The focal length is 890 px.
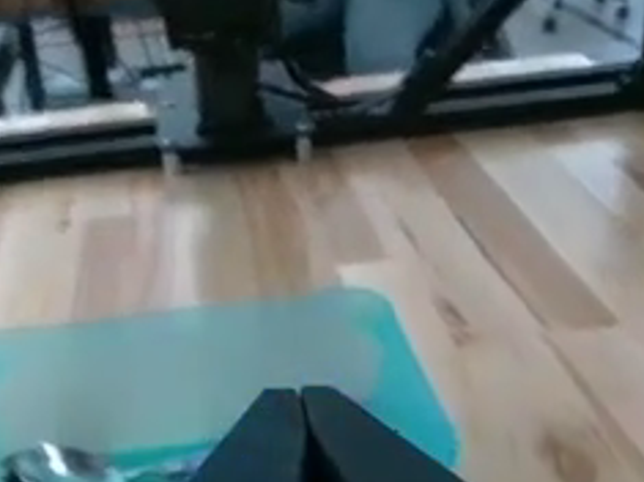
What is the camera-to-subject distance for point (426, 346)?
0.466 metres

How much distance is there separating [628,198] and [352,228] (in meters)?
0.184

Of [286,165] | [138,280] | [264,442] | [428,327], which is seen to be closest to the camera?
[264,442]

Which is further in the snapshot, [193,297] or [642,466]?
[193,297]

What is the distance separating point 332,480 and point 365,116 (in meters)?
0.655

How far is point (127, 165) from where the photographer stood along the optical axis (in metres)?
0.714

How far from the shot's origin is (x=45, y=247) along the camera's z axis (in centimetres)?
59.3

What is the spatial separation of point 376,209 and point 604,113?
25.4 cm

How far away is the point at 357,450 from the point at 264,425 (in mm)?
11

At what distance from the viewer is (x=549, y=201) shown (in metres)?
0.615

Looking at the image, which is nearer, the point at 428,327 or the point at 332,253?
the point at 428,327

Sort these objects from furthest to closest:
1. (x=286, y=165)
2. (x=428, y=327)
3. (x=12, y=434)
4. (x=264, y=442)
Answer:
(x=286, y=165)
(x=428, y=327)
(x=12, y=434)
(x=264, y=442)

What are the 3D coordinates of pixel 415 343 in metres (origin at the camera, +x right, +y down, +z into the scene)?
(0.047, 0.054, 0.469)

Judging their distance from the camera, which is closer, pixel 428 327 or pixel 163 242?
pixel 428 327

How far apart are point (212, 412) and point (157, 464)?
3.4 cm

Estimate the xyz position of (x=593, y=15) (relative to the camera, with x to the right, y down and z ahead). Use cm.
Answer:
(115.4, -97.0, 400.8)

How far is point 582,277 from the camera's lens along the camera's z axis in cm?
52.1

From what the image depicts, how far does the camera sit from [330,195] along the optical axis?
0.644 m

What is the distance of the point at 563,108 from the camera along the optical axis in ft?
2.481

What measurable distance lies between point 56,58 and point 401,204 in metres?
2.328

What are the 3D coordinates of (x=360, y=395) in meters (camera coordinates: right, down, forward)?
(0.016, 0.070, 0.402)

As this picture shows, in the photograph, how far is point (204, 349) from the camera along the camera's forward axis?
38.7 cm

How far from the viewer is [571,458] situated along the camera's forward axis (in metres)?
0.383
